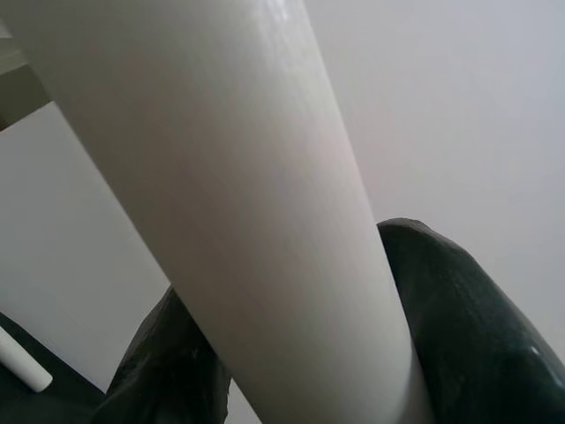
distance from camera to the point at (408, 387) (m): 0.062
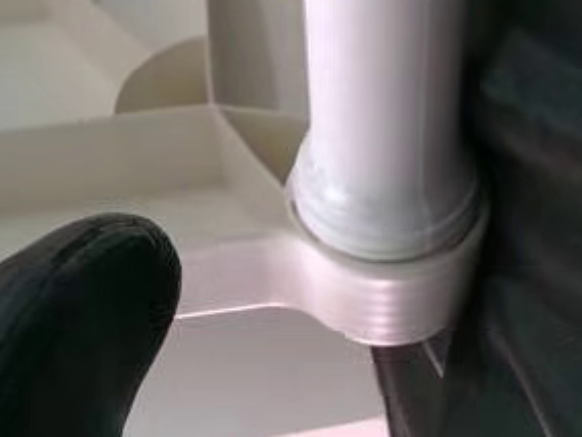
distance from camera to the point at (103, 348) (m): 0.083
